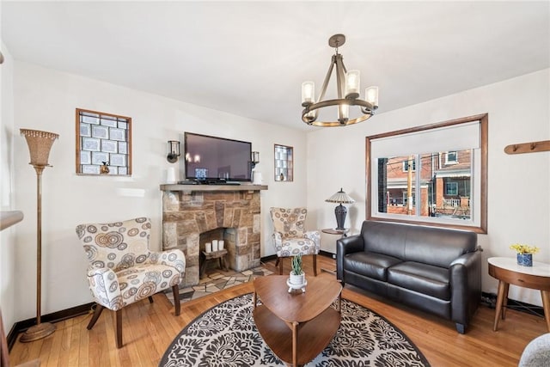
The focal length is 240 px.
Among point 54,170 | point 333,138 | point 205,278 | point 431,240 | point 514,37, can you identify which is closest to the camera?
point 514,37

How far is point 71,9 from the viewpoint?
1.64 metres

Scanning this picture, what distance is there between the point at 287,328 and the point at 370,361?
2.21ft

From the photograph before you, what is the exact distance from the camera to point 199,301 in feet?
9.09

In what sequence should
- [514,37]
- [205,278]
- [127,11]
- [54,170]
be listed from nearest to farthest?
[127,11] → [514,37] → [54,170] → [205,278]

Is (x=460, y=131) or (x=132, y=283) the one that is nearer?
(x=132, y=283)

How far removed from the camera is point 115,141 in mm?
2781

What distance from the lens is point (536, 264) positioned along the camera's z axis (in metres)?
2.23

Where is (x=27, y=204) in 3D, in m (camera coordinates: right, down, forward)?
(-2.36, 0.20, 2.24)

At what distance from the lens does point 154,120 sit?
3051 mm

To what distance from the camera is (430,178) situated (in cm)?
330

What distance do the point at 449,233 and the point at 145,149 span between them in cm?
382

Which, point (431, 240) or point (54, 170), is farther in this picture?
point (431, 240)

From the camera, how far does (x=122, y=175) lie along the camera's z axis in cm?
278

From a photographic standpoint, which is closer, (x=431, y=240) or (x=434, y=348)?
(x=434, y=348)

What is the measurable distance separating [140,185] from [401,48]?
124 inches

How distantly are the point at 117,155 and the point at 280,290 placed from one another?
2.41 meters

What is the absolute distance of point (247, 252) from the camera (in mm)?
3771

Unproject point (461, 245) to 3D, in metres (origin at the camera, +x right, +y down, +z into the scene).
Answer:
(2.07, 0.69, 2.62)

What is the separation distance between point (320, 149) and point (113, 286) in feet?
12.8

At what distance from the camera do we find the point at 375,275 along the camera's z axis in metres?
2.71

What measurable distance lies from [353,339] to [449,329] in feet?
3.18

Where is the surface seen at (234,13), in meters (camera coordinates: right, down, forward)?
(-0.29, -1.20, 1.67)
